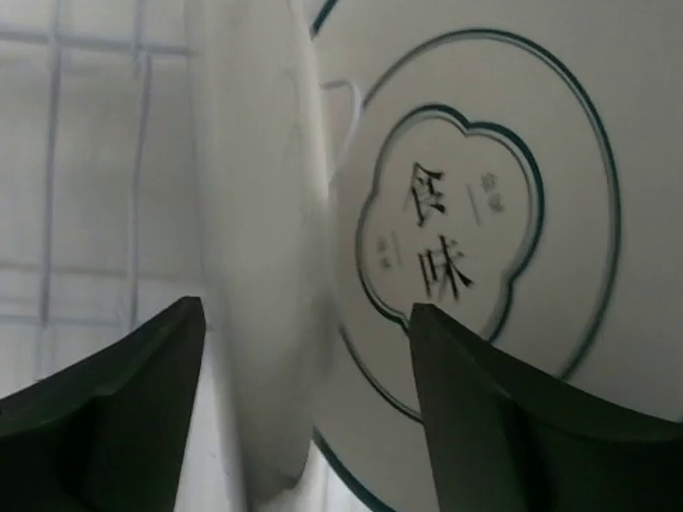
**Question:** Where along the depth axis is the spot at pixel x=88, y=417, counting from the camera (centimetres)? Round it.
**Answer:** approximately 7 centimetres

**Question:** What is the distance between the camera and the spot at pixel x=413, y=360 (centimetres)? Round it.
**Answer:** approximately 14 centimetres

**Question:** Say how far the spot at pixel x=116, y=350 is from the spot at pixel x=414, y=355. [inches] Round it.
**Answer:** approximately 3 inches

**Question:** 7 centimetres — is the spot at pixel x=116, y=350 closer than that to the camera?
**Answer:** no

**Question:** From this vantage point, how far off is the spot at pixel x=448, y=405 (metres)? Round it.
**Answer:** approximately 0.11 metres

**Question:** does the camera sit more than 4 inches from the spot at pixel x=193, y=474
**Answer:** yes

